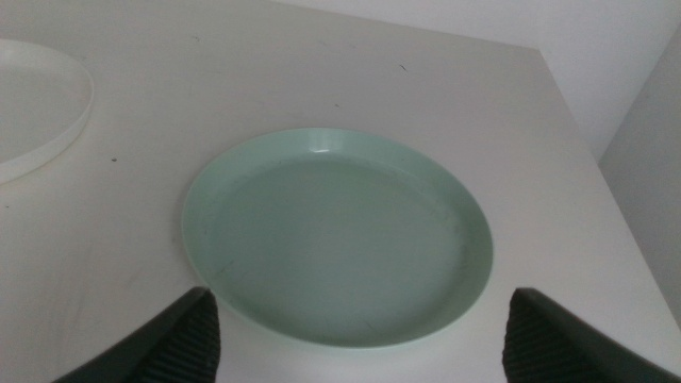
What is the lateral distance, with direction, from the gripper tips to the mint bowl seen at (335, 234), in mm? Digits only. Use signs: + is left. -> 11
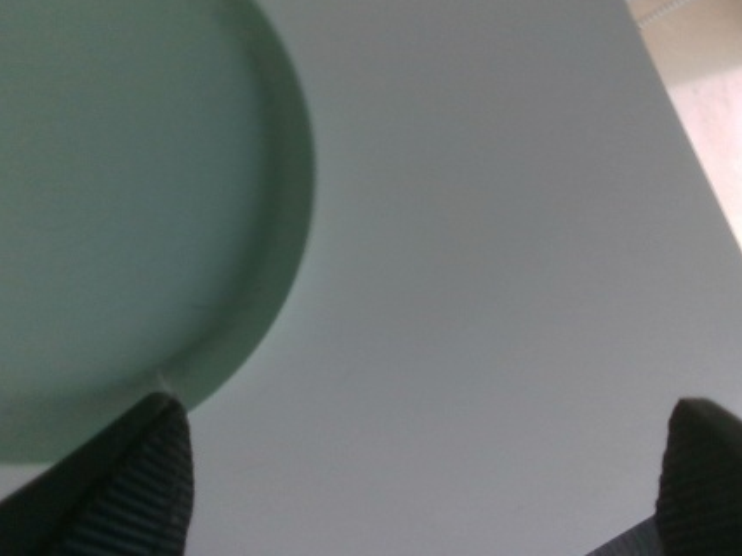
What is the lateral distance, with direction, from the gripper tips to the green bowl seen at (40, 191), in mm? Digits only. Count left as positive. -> 133
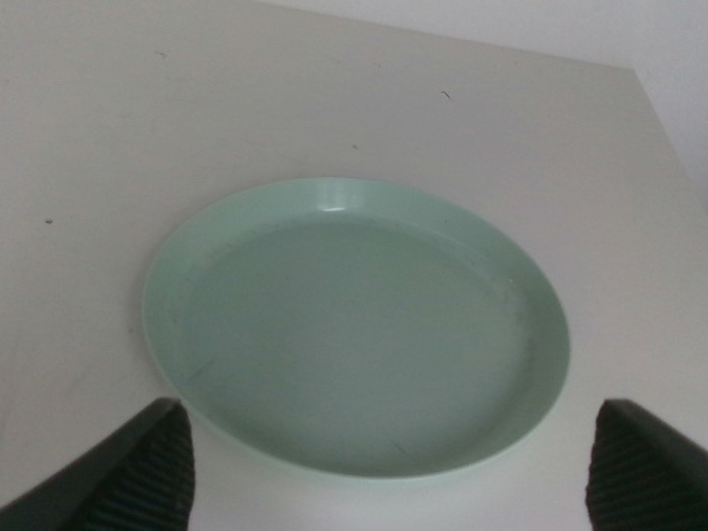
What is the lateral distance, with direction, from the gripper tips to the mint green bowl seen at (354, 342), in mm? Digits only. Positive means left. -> 11
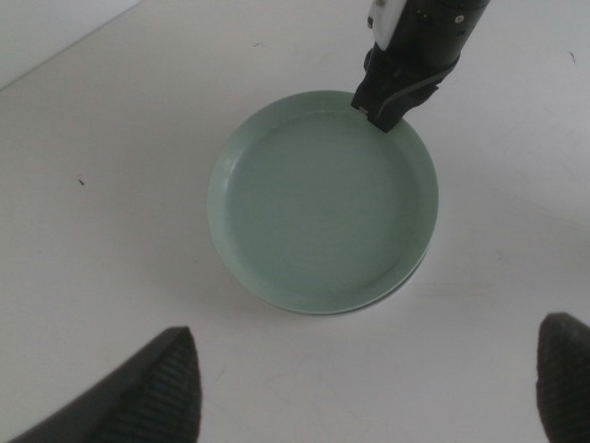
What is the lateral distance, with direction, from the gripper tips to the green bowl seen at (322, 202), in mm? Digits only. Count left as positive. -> 29
